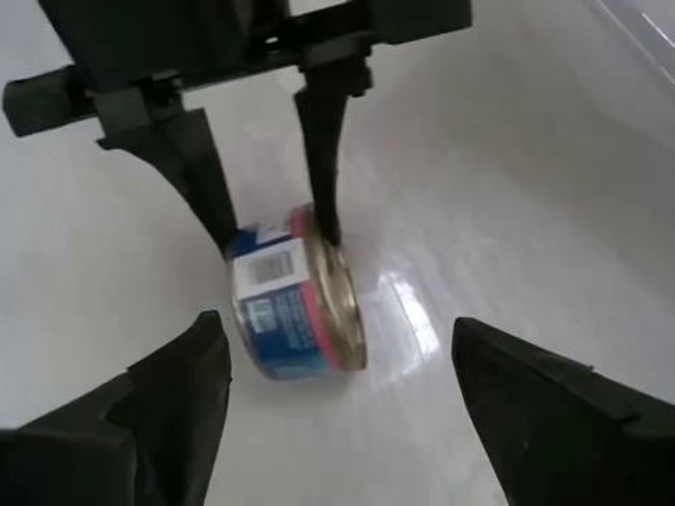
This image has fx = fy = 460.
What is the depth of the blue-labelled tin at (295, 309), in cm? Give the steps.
True span ≈ 7.2 cm
Endpoints: (275, 226), (312, 374)
Apparent span = √((312 - 275)² + (374 - 226)²) = 153 px
Depth = focal length × true span / apparent span = 460 × 7.2 / 153 = 21.6 cm
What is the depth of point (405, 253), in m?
0.29
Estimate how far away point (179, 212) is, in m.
0.31
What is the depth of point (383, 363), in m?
0.26
